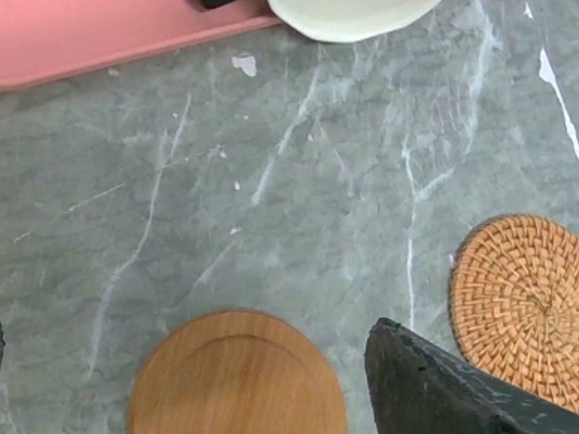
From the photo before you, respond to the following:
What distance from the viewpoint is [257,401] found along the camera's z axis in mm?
256

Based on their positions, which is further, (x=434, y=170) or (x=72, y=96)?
(x=434, y=170)

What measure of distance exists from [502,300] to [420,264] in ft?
0.141

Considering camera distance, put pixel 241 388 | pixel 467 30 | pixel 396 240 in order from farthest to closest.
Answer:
pixel 467 30
pixel 396 240
pixel 241 388

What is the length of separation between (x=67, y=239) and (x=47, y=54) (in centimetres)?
8.2

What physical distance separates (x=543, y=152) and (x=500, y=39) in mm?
68

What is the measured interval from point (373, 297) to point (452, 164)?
8.6 cm

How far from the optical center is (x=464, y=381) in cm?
10.3

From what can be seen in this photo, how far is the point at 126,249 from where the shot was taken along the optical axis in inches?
10.26

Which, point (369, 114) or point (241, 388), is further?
point (369, 114)

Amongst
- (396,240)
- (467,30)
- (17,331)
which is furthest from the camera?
(467,30)

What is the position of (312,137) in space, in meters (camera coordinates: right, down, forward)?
(0.010, -0.037, 0.311)

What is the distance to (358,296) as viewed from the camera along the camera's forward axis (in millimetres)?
295

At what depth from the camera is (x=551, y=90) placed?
14.92 inches

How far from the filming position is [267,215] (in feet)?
0.952

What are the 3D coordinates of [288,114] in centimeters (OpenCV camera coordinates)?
(-0.2, -4.8, 31.0)

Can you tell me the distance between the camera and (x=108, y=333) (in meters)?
0.248

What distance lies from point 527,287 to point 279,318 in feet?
0.419

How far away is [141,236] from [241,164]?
5.8cm

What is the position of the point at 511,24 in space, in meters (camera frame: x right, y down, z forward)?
(0.122, -0.107, 0.383)

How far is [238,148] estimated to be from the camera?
0.295m

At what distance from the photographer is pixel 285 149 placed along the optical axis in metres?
0.303

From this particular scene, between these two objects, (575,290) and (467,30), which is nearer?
(575,290)
